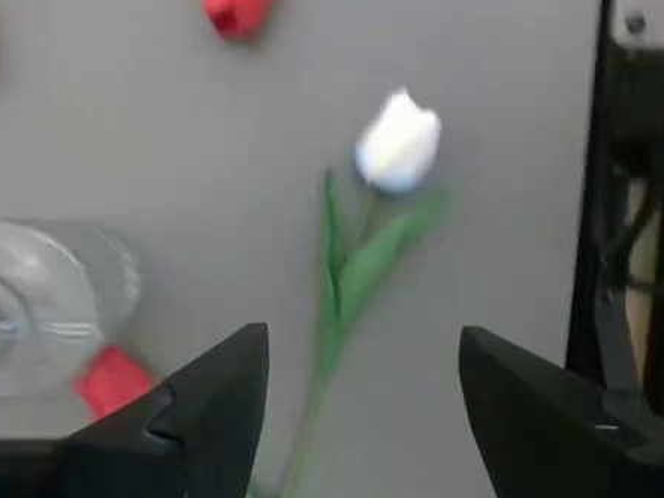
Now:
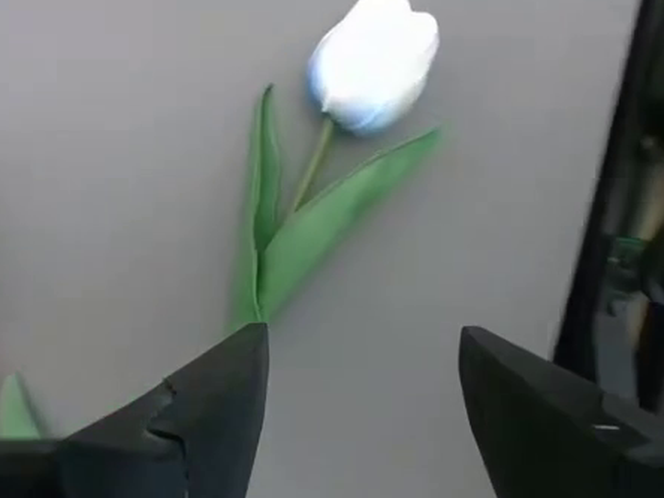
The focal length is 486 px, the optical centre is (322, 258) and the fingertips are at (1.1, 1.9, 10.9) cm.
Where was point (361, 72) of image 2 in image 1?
[390, 153]
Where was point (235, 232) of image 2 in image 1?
[318, 271]
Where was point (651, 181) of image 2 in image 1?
[627, 193]
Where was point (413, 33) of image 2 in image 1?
[423, 125]
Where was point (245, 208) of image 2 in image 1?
[321, 254]
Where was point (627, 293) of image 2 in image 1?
[619, 287]
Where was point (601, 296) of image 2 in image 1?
[597, 289]
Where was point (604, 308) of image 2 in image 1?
[600, 297]
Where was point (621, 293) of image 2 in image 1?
[614, 287]
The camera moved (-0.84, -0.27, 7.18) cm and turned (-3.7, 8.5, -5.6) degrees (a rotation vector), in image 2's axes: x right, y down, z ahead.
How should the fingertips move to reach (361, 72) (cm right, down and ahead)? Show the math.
In image 1: (390, 153)
Lens distortion: small
With the camera's turn undone = (390, 153) rotated by (3.7, -8.5, 5.6) degrees = (330, 125)
Disparity in y = 125 - 72 = 53 px
Pixels from centre = 125 - 258 = -133 px
Depth = (focal length * move down - pixels from centre * move ahead) / disparity = (486 * (-0.27) - (-133) * 7.18) / 53 = (-131.22 - (-954.94)) / 53 = 823.72 / 53 = 15.5 cm
Right of the camera = (x - centre x) * depth / focal length = (361 - 322) * 15.5 / 486 = 1.2 cm
Down from the camera = (y - centre y) * depth / focal length = (72 - 258) * 15.5 / 486 = -5.9 cm
Offset = (right, down, depth) - fingertips = (1.2, -5.9, 15.5) - (1.1, 1.9, 10.9) = (0.1, -7.8, 4.6) cm
Is that point where the fingertips would close? no
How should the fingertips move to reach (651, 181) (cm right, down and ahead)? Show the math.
In image 1: (627, 193)
Lens distortion: small
With the camera's turn undone = (627, 193) rotated by (3.7, -8.5, 5.6) degrees = (542, 192)
Disparity in x = 542 - 651 = -109 px
Pixels from centre = 542 - 322 = 220 px
Depth = (focal length * move right - pixels from centre * move ahead) / disparity = (486 * (-0.84) - 220 * 7.18) / (-109) = (-408.24 - 1579.6) / (-109) = -1987.84 / (-109) = 18.2 cm
Right of the camera = (x - centre x) * depth / focal length = (651 - 322) * 18.2 / 486 = 12.3 cm
Down from the camera = (y - centre y) * depth / focal length = (181 - 258) * 18.2 / 486 = -2.9 cm
Offset = (right, down, depth) - fingertips = (12.3, -2.9, 18.2) - (1.1, 1.9, 10.9) = (11.2, -4.8, 7.3) cm
Is that point where the fingertips would close? no
